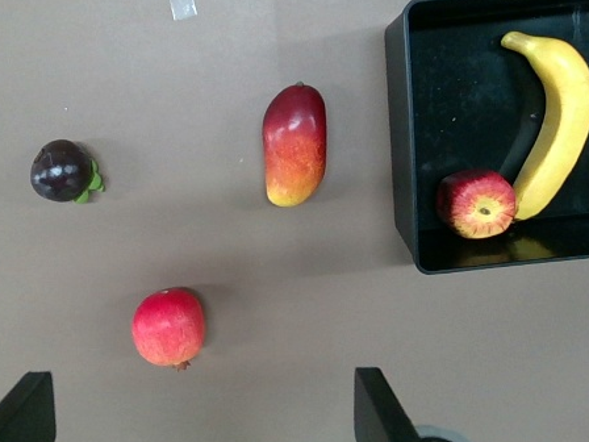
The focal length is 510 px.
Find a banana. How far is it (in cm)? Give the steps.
Pixel: (560, 67)
Opposite edges: (545, 37), (557, 192)
Size in the image = √((557 - 545)² + (192 - 37)²) = 155 px
Real size ≈ 15.3 cm
Distance = focal length × real size / size in the image = 510 × 15.3 / 155 = 50.3 cm
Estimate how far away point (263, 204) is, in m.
0.55
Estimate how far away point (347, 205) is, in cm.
55.0
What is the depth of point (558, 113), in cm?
49.9
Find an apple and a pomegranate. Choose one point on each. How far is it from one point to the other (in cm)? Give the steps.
Apple: at (476, 199), depth ≈ 48.6 cm
Pomegranate: at (170, 326), depth ≈ 51.3 cm
Offset in the image plane ≈ 32.3 cm
Depth offset = 51.3 - 48.6 = 2.7 cm
Straight-line distance = √(offset in the image plane² + depth offset²) = √(32.3² + 2.7²) = 32.4 cm
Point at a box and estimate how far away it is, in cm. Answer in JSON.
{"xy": [464, 96], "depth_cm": 52.5}
